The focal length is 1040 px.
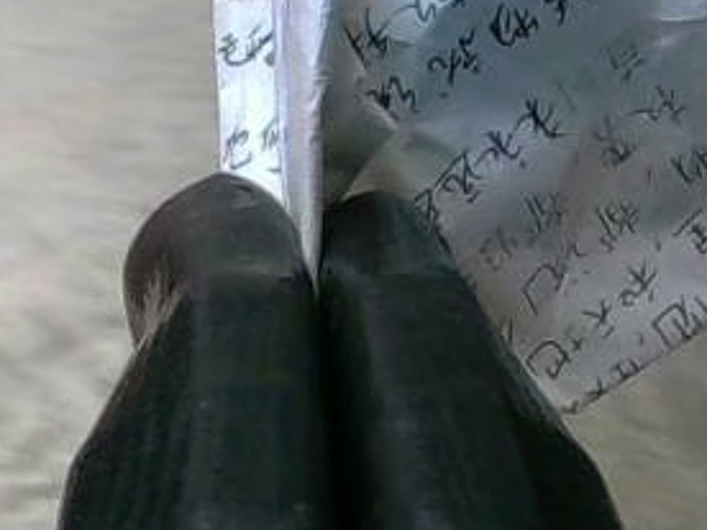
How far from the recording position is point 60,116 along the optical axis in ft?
2.919

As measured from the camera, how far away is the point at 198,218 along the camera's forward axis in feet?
0.283

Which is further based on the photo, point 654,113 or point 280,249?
point 654,113

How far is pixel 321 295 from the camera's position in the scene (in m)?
0.083

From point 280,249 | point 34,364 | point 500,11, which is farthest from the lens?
point 34,364

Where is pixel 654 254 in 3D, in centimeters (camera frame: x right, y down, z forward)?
(3.3, -0.1, 12.3)

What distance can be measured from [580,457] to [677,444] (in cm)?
67.4

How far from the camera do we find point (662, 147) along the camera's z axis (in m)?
0.118

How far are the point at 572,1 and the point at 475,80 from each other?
13 mm

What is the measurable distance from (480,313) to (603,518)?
16 mm

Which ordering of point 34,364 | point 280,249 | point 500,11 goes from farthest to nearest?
1. point 34,364
2. point 500,11
3. point 280,249

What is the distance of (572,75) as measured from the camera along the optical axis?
0.113m

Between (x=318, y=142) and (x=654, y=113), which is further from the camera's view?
(x=654, y=113)

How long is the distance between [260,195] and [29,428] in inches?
21.98

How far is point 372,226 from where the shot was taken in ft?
0.296

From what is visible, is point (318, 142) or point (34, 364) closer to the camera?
point (318, 142)

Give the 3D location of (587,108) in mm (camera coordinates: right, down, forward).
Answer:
(25, -17, 115)

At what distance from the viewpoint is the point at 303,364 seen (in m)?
0.069

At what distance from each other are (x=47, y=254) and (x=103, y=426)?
2.306 feet

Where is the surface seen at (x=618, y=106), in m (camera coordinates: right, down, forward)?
(0.028, -0.017, 0.115)

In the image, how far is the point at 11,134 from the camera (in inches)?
33.71

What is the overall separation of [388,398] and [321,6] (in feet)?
0.131

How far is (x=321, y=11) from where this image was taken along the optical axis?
9.2 centimetres
